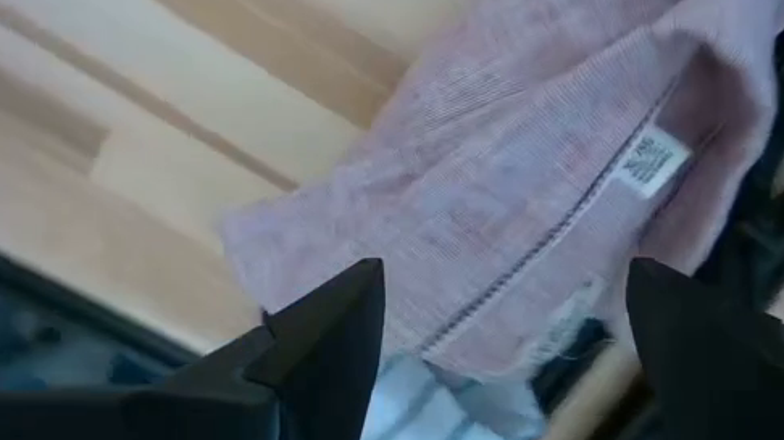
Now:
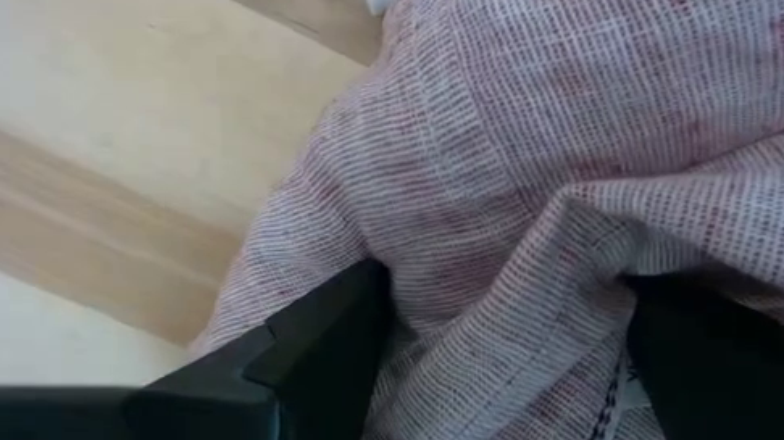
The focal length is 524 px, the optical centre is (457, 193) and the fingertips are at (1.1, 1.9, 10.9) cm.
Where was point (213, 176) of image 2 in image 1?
[381, 14]
